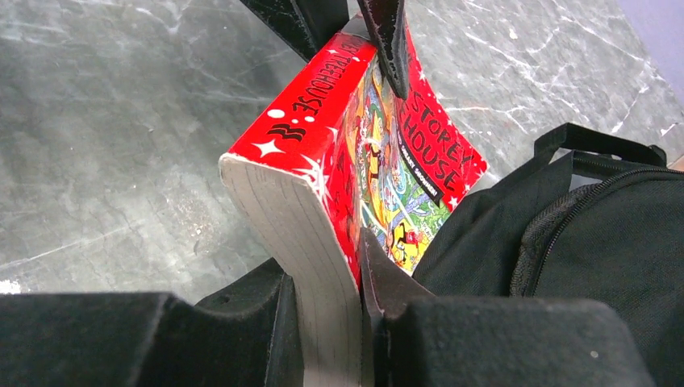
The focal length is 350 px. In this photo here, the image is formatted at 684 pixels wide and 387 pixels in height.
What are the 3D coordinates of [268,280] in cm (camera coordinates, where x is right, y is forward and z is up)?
(-2.0, 8.8, -2.2)

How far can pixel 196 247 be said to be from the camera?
181 millimetres

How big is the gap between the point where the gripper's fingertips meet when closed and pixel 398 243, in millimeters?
57

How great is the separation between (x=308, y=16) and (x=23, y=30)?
159 millimetres

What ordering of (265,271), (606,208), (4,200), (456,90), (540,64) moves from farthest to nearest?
(540,64) > (456,90) > (606,208) > (4,200) > (265,271)

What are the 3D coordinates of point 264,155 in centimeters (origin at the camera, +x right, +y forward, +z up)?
(-1.8, 7.5, 0.8)

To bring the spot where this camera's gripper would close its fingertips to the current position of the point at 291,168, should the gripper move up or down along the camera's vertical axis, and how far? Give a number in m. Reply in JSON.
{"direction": "up", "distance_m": 0.023}

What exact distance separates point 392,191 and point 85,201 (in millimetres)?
152

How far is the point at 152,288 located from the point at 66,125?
0.303 feet

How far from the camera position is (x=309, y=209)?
7.6 cm

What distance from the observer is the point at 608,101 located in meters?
0.401

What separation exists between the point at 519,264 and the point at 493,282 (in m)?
0.017

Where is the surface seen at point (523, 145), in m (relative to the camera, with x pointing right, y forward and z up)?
(0.158, 0.314, 0.042)

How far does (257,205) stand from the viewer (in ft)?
0.254

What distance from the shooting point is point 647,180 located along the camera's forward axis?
203mm

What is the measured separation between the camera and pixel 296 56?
0.241 metres

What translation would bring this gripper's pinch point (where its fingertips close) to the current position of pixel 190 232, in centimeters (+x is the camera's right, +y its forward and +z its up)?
(-7.6, 3.3, -0.3)

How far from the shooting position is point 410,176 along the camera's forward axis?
212mm

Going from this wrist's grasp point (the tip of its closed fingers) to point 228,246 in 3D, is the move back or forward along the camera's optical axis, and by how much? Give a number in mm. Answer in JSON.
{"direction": "forward", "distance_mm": 38}

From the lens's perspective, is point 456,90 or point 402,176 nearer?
point 402,176

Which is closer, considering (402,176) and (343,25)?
(343,25)

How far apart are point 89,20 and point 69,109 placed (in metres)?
0.056

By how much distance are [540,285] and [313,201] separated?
161 millimetres

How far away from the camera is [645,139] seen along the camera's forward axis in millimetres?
409

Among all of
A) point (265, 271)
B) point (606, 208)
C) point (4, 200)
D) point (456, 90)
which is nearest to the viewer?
point (265, 271)

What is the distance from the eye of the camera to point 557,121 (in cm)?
34.7
